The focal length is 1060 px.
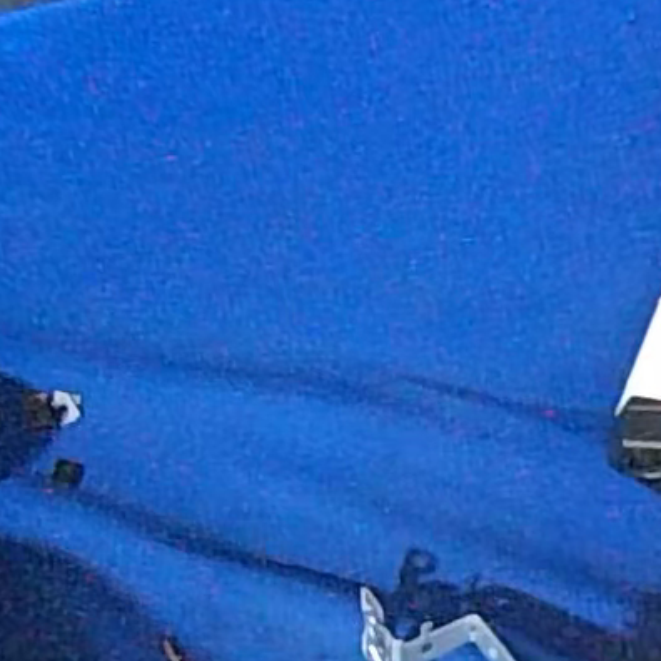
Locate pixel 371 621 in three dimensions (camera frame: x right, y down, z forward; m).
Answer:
(0.012, 0.087, 0.311)

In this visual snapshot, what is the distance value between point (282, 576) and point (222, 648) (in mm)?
30

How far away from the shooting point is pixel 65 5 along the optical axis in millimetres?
505

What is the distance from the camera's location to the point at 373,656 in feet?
1.055

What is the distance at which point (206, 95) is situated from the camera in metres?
0.494

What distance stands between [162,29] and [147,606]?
0.292 meters

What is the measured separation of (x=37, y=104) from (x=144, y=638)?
0.256 meters

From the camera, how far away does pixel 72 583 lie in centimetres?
33.2

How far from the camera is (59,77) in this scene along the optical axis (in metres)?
0.484

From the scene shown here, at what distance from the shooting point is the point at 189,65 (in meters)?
0.502

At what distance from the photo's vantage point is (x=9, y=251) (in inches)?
16.46

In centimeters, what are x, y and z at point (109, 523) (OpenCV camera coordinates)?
(-7.3, 6.3, 34.1)

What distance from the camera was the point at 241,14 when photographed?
51.5 cm

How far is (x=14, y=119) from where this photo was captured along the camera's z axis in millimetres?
463

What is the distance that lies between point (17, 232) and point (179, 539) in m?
0.158

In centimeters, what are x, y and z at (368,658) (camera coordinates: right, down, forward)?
(1.2, 10.3, 32.7)
